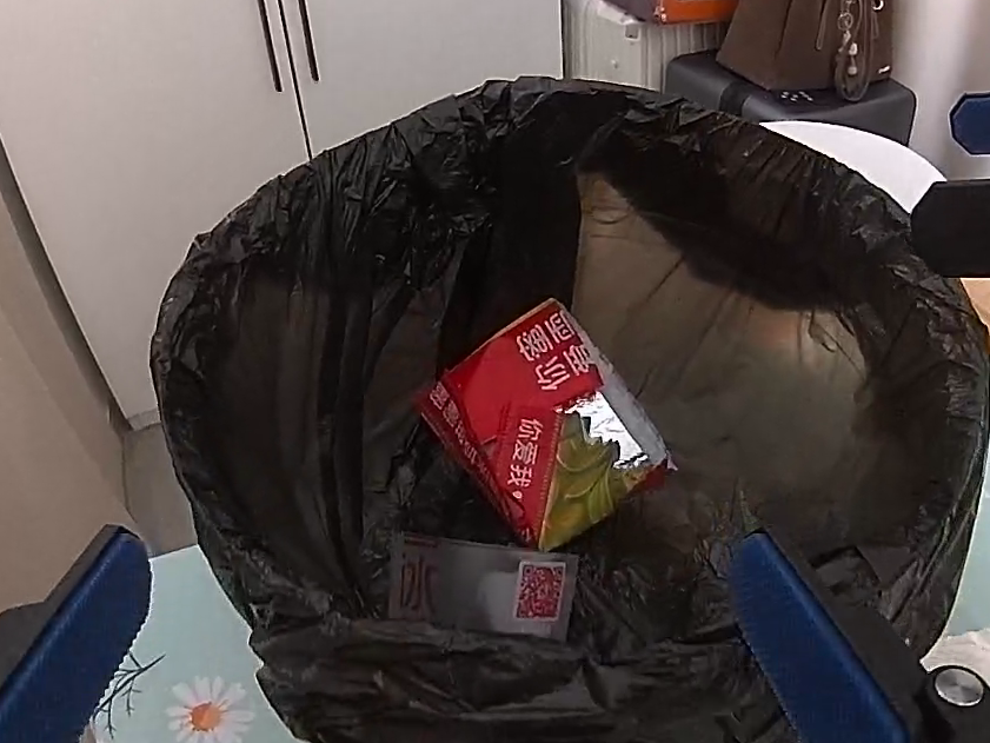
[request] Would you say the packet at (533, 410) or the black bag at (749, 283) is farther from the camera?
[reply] The packet.
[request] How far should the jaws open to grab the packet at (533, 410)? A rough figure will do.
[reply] 8 centimeters.
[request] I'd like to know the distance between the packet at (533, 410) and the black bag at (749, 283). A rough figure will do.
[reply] 12 centimeters.
